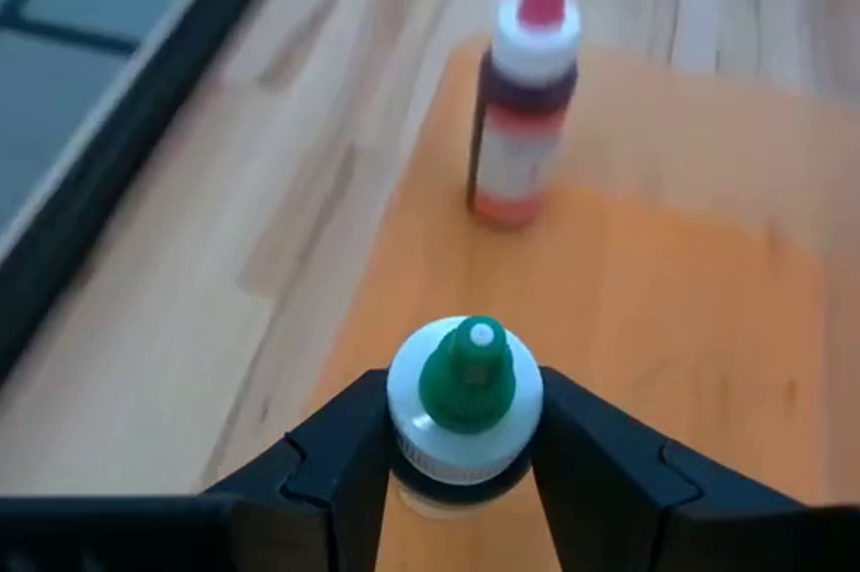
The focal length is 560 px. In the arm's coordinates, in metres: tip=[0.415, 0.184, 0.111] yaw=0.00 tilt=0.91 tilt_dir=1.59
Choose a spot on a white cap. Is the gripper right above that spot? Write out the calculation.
White cap: pixel (461, 442)
Where the gripper would land: (464, 397)
Error right in the image: about -0.002 m
Error up in the image: about -0.014 m
Image right, in the arm's axes = (cos(yaw), sin(yaw)) = (cos(0.00), sin(0.00)) = (1.000, 0.000)
Image up, in the arm's axes = (-sin(yaw), cos(yaw)) = (0.000, 1.000)
Move = error right * image right + error up * image up = -0.002 * (1.000, 0.000) + (-0.014) * (0.000, 1.000) = (-0.002, -0.014) m
New position = tip + move = (0.415, 0.184) + (-0.002, -0.014) = (0.413, 0.170) m
Distance to move = sqrt((-0.002)^2 + (-0.014)^2) = 0.014 m
Lined up (within 0.02 m)? 0.014 < 0.02, so yes
